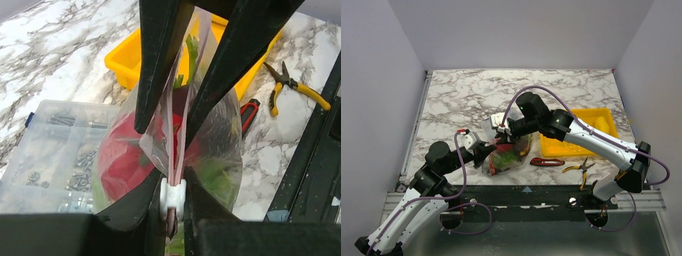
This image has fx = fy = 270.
Check whether the yellow tray at column 122, row 62 sits less than 30 inches away from the jaw tips. yes
Fingertips to the red tomato at column 119, row 156: how far? 1.7 inches
What's the fingertip-to-target distance if the target is the pinkish-red zipper at column 171, row 147? 1.0 inches
